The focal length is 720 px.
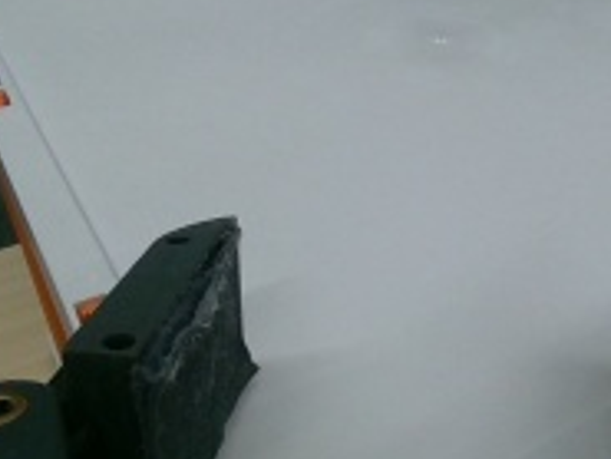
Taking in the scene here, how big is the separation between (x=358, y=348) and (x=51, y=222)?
58 millimetres

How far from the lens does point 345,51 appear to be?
8.15 inches

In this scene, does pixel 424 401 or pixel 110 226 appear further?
pixel 110 226

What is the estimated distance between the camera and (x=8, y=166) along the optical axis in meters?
0.147

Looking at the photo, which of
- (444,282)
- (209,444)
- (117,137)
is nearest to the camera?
(209,444)

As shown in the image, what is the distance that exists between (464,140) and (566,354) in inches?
3.20

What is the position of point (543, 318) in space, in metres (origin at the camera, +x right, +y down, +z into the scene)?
(0.035, 0.013, 0.103)

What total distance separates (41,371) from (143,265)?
27.4 cm

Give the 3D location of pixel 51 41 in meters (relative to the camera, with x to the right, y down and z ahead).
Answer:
(-0.072, -0.054, 0.214)

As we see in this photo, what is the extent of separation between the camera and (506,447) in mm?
83

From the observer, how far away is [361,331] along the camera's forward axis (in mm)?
101

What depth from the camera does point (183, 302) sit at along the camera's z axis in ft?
0.260

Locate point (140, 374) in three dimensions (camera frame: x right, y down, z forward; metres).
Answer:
(-0.015, 0.014, 0.068)

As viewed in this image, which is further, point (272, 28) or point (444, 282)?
point (272, 28)

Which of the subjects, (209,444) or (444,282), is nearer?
(209,444)

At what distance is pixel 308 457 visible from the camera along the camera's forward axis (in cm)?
8.4

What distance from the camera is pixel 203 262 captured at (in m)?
0.087

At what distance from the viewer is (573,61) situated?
0.199 meters

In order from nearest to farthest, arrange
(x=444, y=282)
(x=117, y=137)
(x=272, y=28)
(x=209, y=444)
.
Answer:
(x=209, y=444) < (x=444, y=282) < (x=117, y=137) < (x=272, y=28)

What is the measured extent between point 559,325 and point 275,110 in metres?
0.100

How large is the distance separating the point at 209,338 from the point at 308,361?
0.78 inches

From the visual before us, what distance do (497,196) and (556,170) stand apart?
0.022 m

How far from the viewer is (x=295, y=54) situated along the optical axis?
0.675ft
